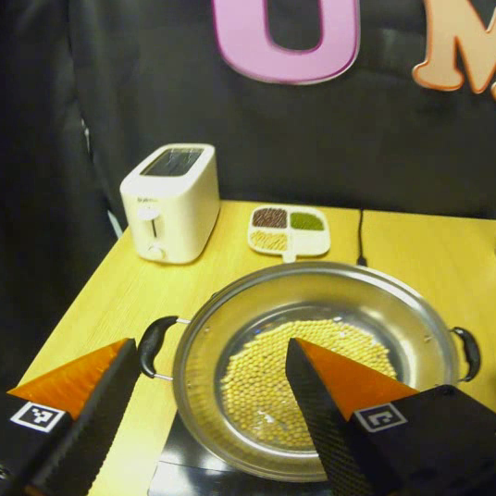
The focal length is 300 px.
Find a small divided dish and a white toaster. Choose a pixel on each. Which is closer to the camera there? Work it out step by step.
Small divided dish: pixel (289, 227), depth ≈ 58.2 cm
White toaster: pixel (169, 185), depth ≈ 45.1 cm
Compare the depths: 45.1 < 58.2
Closer: white toaster
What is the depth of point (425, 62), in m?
0.378
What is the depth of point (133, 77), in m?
0.542
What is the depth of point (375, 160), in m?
0.538
